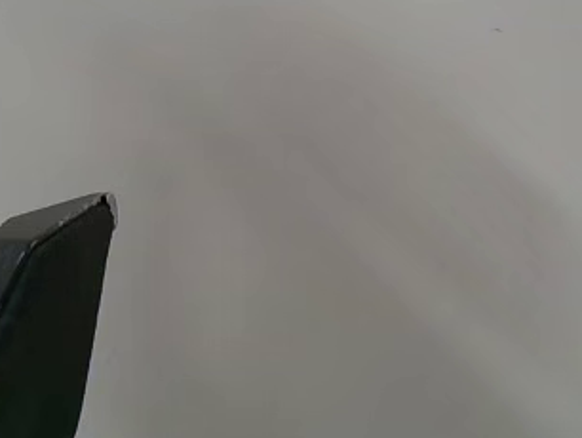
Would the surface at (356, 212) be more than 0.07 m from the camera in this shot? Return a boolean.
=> true
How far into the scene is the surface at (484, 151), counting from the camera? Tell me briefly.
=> Looks like 0.163 m.
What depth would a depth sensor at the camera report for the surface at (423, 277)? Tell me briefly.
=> 0.156 m from the camera.
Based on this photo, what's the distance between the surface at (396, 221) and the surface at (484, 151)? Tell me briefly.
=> Approximately 0.025 m.
